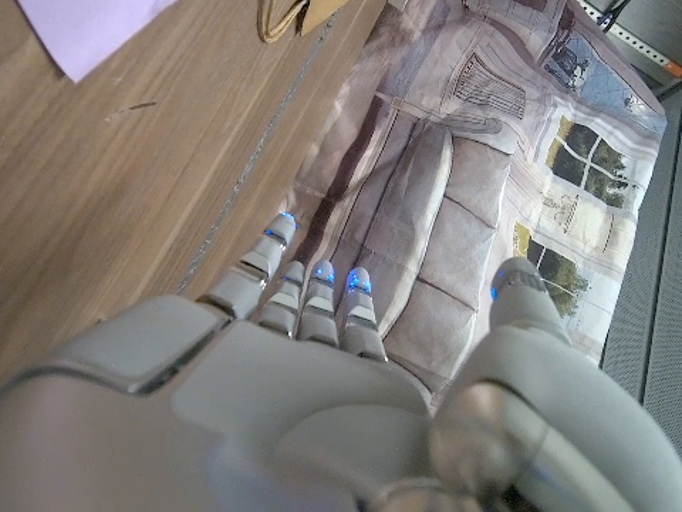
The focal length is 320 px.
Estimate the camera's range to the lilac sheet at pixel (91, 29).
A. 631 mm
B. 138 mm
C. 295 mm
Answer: B.
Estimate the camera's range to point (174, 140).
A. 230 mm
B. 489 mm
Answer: A.
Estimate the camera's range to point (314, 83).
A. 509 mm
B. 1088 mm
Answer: A.
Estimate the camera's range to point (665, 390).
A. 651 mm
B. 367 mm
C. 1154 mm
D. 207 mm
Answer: C.
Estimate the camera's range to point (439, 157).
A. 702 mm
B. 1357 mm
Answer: A.
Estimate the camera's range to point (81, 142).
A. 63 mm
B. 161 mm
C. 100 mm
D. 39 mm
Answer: B.
